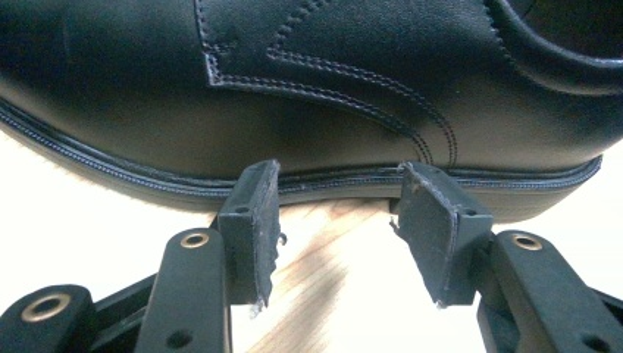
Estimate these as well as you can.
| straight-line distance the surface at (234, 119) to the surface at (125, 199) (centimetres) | 6.4 |
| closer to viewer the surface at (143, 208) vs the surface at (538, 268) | surface at (538, 268) |
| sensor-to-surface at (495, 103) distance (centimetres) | 11.2 |
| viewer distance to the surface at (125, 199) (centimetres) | 13.7 |
